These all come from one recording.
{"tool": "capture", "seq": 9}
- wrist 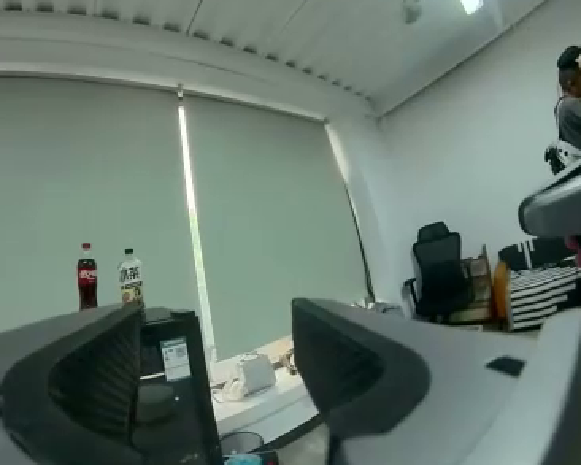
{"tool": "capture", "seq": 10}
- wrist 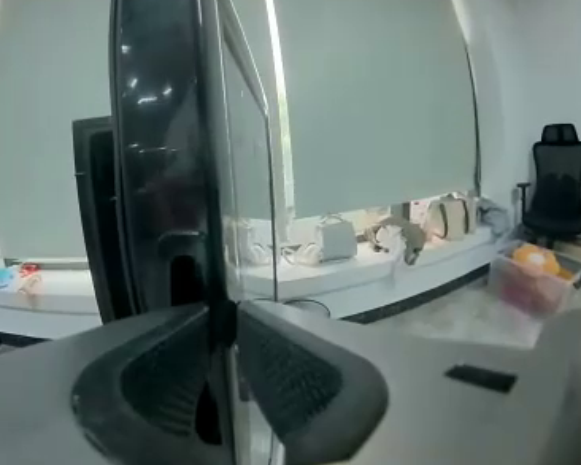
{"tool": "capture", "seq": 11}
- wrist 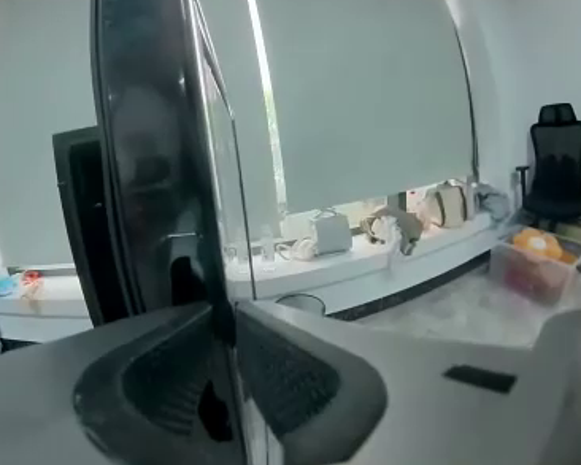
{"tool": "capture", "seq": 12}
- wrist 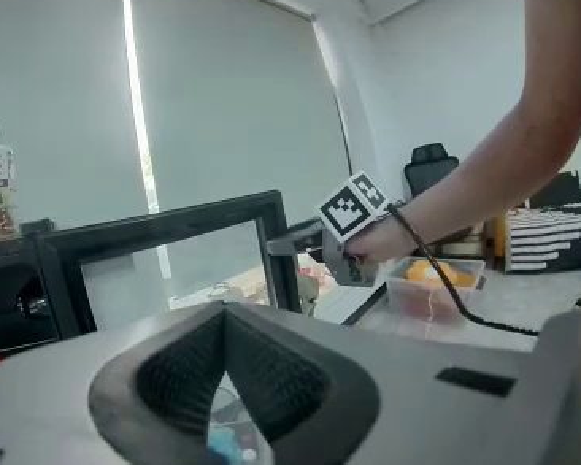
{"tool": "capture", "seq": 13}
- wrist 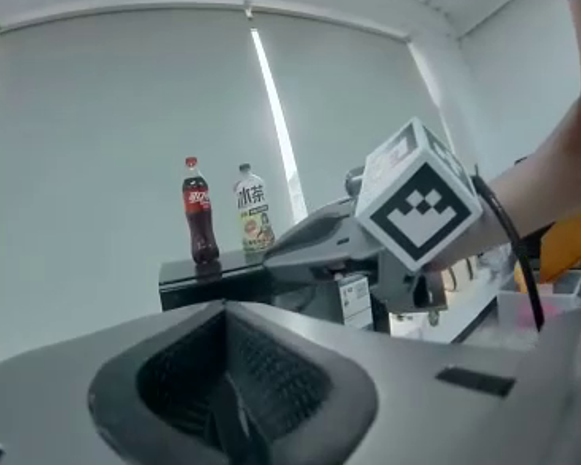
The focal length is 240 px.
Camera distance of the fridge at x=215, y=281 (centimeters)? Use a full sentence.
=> The estimated depth of the fridge at x=215, y=281 from the camera is 35 cm.
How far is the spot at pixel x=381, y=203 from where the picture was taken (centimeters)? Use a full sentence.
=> As far as I can tell, the spot at pixel x=381, y=203 is 16 cm from the camera.
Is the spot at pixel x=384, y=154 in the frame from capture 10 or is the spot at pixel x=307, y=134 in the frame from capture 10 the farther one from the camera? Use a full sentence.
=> Checking the spot at pixel x=384, y=154 in the frame from capture 10 against the spot at pixel x=307, y=134 in the frame from capture 10, the farther from the camera turns out to be the spot at pixel x=384, y=154 in the frame from capture 10.
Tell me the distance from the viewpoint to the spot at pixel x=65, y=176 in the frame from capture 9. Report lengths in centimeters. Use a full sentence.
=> Measured from the camera, the spot at pixel x=65, y=176 in the frame from capture 9 is 96 cm away.
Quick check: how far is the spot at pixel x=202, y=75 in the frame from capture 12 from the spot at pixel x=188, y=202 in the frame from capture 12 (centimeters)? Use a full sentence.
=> The spot at pixel x=188, y=202 in the frame from capture 12 lies at a distance from the spot at pixel x=202, y=75 in the frame from capture 12 of about 73 cm.
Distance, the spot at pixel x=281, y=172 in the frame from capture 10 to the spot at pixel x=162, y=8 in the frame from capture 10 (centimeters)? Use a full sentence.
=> The spot at pixel x=281, y=172 in the frame from capture 10 and the spot at pixel x=162, y=8 in the frame from capture 10 sit about 122 cm from each other.
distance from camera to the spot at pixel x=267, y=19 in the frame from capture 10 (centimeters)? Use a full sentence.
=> The spot at pixel x=267, y=19 in the frame from capture 10 has a depth from the camera of 101 cm.
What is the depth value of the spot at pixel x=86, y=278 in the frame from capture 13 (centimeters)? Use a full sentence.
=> Looking through the camera, the spot at pixel x=86, y=278 in the frame from capture 13 is about 83 cm away.
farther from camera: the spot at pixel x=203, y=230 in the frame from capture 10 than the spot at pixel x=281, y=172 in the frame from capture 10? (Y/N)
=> N
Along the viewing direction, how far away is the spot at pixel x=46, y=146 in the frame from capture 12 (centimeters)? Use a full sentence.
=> In camera coordinates, the spot at pixel x=46, y=146 in the frame from capture 12 has a depth of 59 cm.
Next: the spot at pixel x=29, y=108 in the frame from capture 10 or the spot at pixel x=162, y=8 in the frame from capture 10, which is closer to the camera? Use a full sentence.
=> When the spot at pixel x=29, y=108 in the frame from capture 10 and the spot at pixel x=162, y=8 in the frame from capture 10 are compared by distance to the camera, the closer is the spot at pixel x=162, y=8 in the frame from capture 10.
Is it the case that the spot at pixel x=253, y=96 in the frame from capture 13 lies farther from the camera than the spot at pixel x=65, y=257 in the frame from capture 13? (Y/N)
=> Y
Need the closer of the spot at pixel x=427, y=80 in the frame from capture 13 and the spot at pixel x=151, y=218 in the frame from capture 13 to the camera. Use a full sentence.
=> Checking the spot at pixel x=427, y=80 in the frame from capture 13 against the spot at pixel x=151, y=218 in the frame from capture 13, the one with less depth is the spot at pixel x=151, y=218 in the frame from capture 13.
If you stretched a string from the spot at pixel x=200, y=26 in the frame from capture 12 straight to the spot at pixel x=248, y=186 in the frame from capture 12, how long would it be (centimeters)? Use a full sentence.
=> The 3D distance between the spot at pixel x=200, y=26 in the frame from capture 12 and the spot at pixel x=248, y=186 in the frame from capture 12 comes to 105 cm.
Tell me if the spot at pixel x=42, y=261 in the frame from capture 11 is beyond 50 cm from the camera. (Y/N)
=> Y
